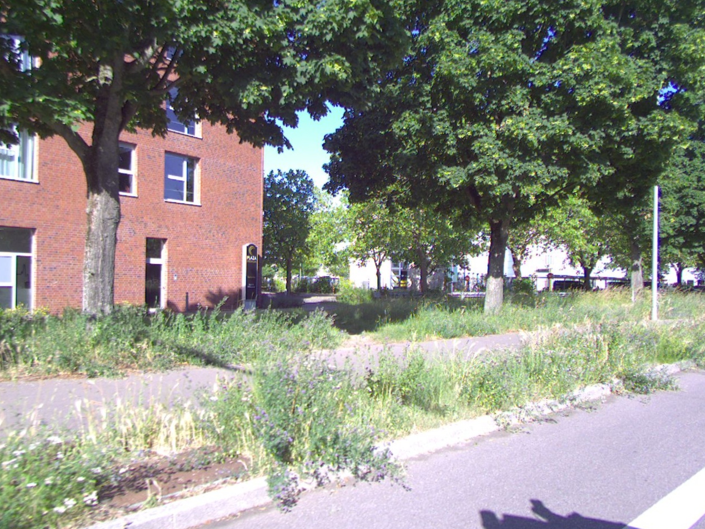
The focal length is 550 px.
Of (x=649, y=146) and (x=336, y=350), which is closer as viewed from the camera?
(x=336, y=350)

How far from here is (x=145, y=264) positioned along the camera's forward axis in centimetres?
2624

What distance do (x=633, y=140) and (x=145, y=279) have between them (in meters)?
17.8

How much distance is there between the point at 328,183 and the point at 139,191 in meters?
8.22

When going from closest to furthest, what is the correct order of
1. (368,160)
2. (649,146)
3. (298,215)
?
1. (649,146)
2. (368,160)
3. (298,215)

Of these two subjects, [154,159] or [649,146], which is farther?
[154,159]

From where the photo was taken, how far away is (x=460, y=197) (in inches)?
797

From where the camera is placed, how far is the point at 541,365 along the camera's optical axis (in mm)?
7181

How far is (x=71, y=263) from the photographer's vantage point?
19.7 meters

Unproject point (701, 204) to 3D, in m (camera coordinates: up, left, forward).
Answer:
(2.92, -17.74, 31.13)

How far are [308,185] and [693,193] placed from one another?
84.5 feet

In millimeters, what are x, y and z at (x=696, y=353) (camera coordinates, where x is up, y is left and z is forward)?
(-1475, -5852, 10366)

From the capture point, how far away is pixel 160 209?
2304 centimetres

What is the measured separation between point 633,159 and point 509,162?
4.46 meters

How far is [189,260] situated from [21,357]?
60.9ft

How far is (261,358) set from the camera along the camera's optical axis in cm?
793

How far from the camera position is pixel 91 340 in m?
6.97

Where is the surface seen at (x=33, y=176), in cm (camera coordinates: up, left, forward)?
(310, 1161, 1885)

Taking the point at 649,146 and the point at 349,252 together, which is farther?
the point at 349,252

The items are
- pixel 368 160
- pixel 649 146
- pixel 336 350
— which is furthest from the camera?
pixel 368 160

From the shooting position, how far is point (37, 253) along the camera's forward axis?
18.7m

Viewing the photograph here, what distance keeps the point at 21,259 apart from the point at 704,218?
33127mm

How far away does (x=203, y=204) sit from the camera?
25.0 m
